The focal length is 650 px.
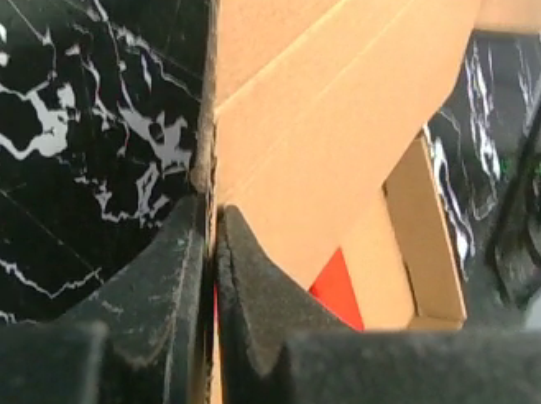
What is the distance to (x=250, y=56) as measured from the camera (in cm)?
12.5

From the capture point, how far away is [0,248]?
7.67 inches

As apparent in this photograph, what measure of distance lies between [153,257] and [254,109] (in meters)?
0.045

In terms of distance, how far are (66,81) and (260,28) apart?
0.106m

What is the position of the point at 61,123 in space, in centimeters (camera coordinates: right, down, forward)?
(-6.9, -2.6, 20.7)

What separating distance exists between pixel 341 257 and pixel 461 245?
16.8 cm

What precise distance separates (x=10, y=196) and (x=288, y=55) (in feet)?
0.346

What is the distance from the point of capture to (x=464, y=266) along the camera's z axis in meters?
0.474

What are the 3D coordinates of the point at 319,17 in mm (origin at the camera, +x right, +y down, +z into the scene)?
(11, -43, 149)

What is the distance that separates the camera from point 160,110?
0.240 metres

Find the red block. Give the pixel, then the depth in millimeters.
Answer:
(339,291), 326 millimeters

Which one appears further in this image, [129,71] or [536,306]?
[536,306]

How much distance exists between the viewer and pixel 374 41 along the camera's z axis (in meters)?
0.196

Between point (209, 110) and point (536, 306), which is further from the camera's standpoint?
point (536, 306)

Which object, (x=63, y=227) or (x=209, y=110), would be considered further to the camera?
(x=63, y=227)

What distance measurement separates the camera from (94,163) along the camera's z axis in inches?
8.62

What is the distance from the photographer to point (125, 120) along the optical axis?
0.747 ft

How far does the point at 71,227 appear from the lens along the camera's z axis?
0.704ft
